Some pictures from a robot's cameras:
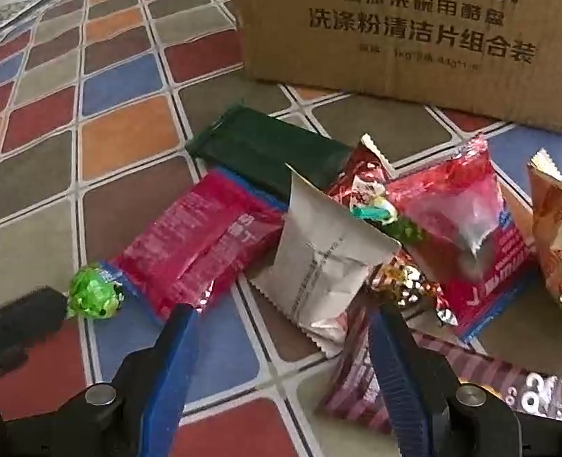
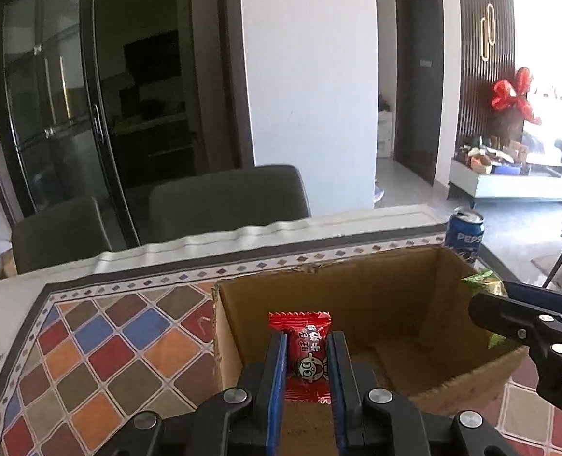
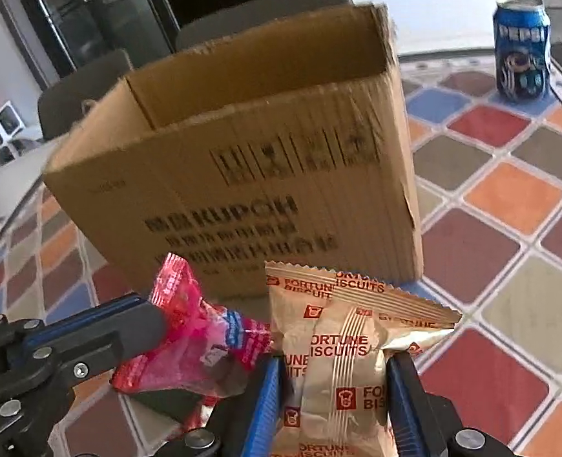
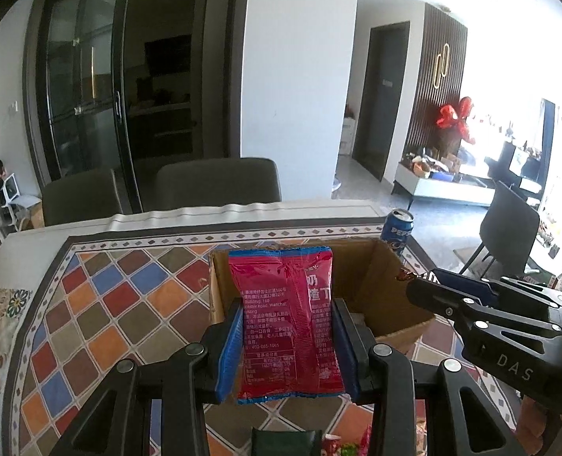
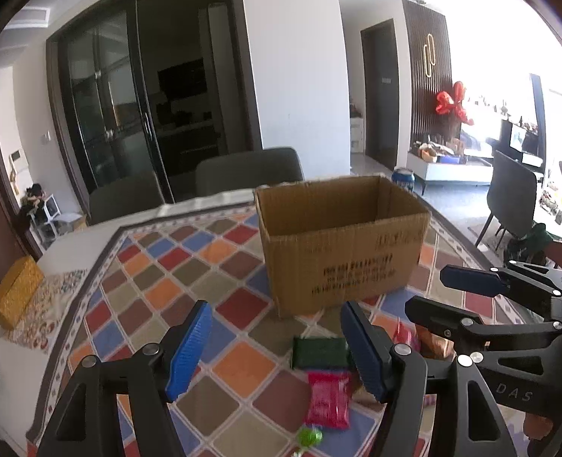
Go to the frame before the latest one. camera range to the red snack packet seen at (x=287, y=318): 10.7 cm.
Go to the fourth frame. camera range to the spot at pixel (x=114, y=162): 221.4 cm.
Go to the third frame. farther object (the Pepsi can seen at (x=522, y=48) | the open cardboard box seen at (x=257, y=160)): The Pepsi can.
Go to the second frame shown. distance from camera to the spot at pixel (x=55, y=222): 67.7 cm.
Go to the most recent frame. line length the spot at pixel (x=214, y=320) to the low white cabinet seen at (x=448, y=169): 268.5 cm.
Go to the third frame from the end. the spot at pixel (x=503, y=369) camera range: 19.2 cm.
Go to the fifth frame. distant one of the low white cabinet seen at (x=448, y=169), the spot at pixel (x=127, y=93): The low white cabinet seen at (x=448, y=169).
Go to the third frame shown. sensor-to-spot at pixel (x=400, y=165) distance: 18.7 cm.
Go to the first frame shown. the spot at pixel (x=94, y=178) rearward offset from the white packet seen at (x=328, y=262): 10.2 cm.
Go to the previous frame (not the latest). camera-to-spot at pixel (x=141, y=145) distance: 279.2 cm.
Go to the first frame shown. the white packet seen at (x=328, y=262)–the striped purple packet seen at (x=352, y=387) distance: 4.6 cm.
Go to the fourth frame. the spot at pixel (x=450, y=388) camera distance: 4.9 cm.
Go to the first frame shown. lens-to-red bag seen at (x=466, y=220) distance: 15.3 cm.
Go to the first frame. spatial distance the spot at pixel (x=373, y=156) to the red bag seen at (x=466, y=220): 6.0 cm.
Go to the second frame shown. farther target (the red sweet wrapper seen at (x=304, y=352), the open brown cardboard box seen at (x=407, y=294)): The open brown cardboard box.
